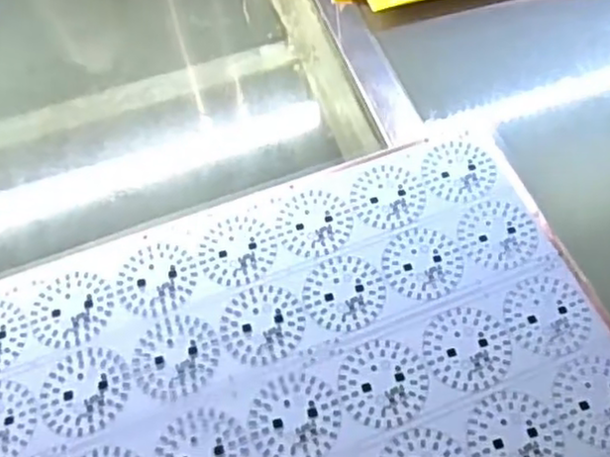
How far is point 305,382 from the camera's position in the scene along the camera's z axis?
41.1 centimetres

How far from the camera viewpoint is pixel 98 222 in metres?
0.492

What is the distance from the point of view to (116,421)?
41.2 cm

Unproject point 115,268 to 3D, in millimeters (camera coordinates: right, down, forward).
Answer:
(-118, 24, 462)

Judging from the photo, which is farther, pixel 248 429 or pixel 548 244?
pixel 548 244

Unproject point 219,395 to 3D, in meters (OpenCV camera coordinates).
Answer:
(-0.046, 0.091, 0.412)

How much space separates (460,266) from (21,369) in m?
0.267

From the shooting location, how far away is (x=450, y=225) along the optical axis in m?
0.456

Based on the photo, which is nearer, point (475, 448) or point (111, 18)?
point (475, 448)

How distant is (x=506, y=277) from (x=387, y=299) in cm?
7.4

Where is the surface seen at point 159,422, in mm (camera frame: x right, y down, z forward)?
(-77, 104, 407)

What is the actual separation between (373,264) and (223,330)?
0.099m

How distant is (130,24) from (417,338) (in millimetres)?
560

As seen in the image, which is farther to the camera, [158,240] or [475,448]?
[158,240]

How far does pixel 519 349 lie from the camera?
0.408 meters

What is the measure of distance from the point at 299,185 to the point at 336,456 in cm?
17.8

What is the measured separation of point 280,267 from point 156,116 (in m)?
0.170

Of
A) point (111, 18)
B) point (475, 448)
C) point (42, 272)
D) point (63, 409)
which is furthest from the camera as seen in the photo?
point (111, 18)

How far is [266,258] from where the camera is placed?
1.498 feet

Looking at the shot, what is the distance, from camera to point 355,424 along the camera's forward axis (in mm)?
395

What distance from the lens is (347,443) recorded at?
0.390 meters

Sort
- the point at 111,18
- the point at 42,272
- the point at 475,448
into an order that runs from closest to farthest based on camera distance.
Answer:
the point at 475,448
the point at 42,272
the point at 111,18

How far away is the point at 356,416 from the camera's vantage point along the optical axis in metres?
0.398
